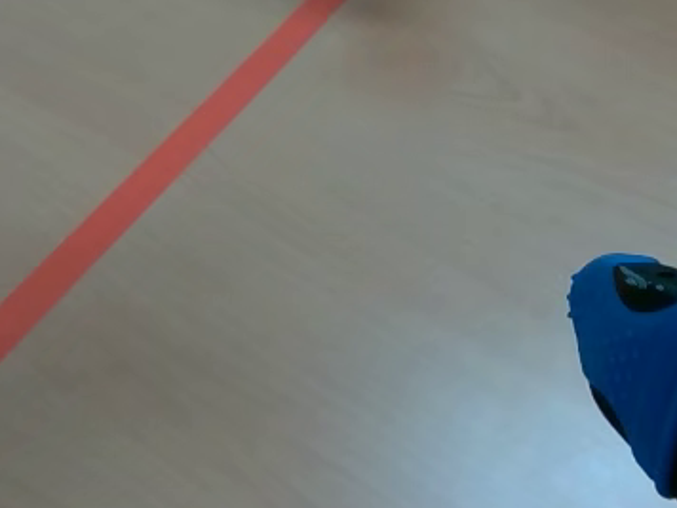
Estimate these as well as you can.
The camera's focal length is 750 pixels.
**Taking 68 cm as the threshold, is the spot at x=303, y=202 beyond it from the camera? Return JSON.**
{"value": false}

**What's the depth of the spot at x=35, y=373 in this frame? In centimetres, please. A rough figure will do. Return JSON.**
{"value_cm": 32}

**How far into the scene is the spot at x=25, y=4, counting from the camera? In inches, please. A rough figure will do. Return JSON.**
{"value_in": 17}

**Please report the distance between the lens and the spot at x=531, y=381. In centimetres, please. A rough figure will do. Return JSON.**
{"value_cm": 33}

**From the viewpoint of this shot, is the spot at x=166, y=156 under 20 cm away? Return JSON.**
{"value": false}

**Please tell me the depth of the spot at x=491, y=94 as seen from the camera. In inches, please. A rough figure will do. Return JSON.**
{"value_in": 17}

